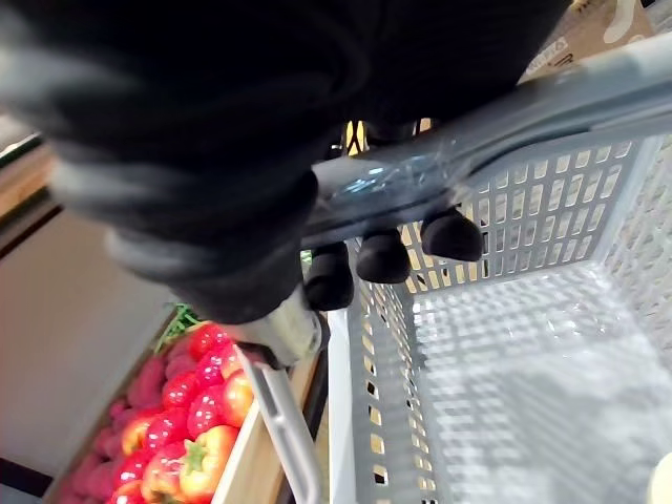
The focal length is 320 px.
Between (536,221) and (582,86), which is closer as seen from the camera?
(582,86)

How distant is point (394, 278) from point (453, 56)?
0.078m

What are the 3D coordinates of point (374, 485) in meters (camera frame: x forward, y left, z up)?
(0.161, -0.023, -0.112)

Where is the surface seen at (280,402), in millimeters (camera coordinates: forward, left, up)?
(108, 16, -47)

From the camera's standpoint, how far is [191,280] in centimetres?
6.0

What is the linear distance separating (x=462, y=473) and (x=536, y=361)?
0.122 metres

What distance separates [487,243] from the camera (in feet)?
1.002

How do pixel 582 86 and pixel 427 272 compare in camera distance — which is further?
pixel 427 272

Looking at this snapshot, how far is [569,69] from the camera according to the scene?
0.075 metres

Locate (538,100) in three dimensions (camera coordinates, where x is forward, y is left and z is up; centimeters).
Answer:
(7.5, -5.0, 3.9)

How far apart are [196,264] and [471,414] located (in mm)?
314

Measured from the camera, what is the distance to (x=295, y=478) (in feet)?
0.379

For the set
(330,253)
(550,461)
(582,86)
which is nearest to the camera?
(582,86)

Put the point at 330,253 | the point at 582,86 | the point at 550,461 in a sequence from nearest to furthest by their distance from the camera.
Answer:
the point at 582,86, the point at 330,253, the point at 550,461

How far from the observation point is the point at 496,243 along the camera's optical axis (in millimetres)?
307

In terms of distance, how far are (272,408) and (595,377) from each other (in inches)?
11.84

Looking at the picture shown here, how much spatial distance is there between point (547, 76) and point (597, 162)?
8.98 inches

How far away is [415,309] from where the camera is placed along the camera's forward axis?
0.351 meters

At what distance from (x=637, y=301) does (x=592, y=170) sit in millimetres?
124

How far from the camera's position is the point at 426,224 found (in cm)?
12.1

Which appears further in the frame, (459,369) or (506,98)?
(459,369)

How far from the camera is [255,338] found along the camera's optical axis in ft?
0.281

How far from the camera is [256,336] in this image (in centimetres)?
8.5
